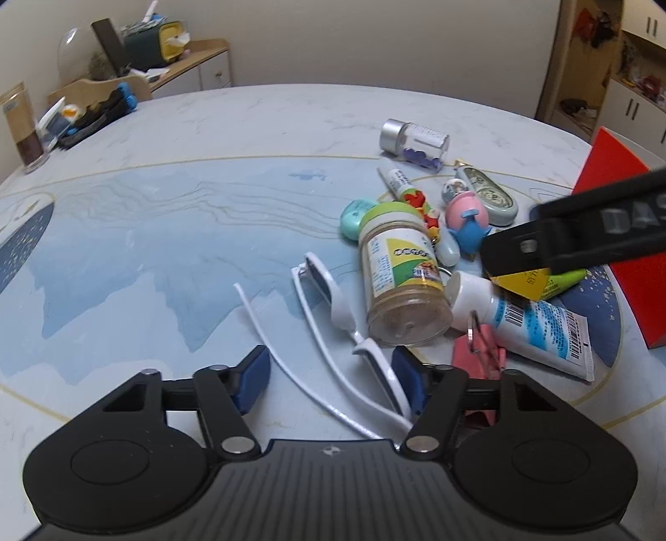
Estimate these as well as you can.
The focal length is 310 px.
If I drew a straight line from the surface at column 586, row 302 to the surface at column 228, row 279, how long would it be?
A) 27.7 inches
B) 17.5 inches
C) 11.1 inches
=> C
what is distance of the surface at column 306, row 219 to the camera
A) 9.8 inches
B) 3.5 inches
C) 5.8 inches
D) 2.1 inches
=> A
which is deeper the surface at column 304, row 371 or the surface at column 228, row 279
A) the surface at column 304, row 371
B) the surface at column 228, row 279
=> B
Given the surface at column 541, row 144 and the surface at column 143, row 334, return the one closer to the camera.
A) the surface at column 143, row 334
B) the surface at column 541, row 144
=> A
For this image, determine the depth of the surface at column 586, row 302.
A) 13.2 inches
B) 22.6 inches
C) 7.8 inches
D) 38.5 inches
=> C
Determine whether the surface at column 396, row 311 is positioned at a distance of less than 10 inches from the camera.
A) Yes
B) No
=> A
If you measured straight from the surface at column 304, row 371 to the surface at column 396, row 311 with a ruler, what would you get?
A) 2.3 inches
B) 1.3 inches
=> A
